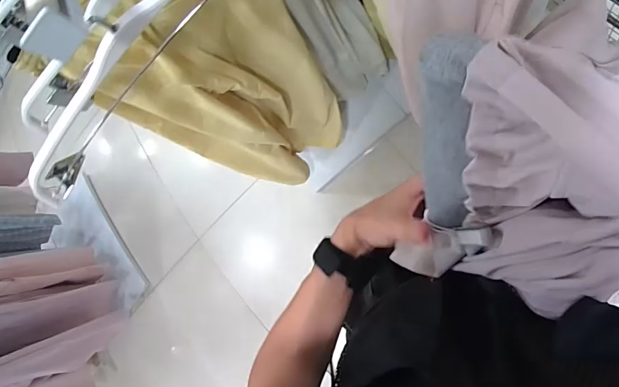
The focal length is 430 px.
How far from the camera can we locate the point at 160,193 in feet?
5.721

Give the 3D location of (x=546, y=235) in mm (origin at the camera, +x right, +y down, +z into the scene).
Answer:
(158, 31, 256)

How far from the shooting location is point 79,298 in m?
1.728

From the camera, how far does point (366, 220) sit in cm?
38.0

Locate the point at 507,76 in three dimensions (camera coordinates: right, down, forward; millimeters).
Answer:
(85, -52, 168)

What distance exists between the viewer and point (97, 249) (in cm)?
172.3

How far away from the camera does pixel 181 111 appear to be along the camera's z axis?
0.671 metres

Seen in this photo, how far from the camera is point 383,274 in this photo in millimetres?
630

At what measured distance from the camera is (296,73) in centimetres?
83.0

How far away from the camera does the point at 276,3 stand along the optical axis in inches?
24.59

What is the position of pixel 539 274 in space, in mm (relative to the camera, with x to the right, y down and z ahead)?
(171, 65, 288)

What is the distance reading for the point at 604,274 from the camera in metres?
0.235
